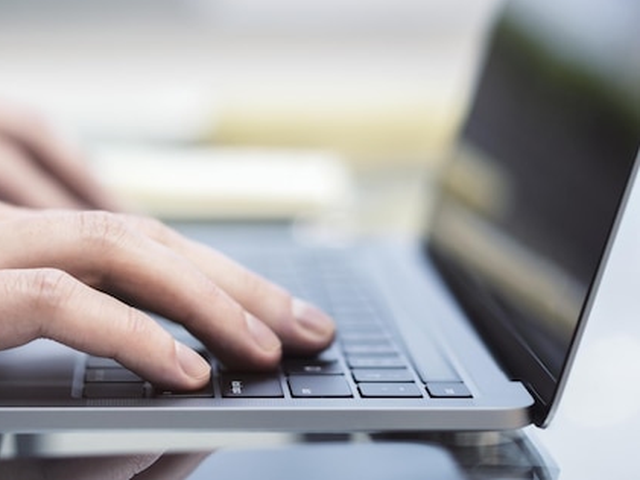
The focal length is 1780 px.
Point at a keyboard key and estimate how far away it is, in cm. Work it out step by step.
Pixel: (389, 391)
Edges: (359, 389), (421, 391)
Apparent span = sqrt((421 - 359)^2 + (391 - 389)^2) = 62 px
Actual span ≈ 1.7 cm
Distance from the camera = focal length * actual span / apparent span = 1780 * 1.7 / 62 = 48.8 cm
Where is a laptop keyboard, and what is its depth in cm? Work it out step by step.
Pixel: (323, 372)
Edges: (79, 382), (432, 348)
Apparent span = sqrt((432 - 79)^2 + (382 - 348)^2) = 355 px
Actual span ≈ 10.2 cm
Distance from the camera = focal length * actual span / apparent span = 1780 * 10.2 / 355 = 51.1 cm
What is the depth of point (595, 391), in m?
0.51
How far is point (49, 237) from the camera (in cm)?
50.9
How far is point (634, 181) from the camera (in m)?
0.50
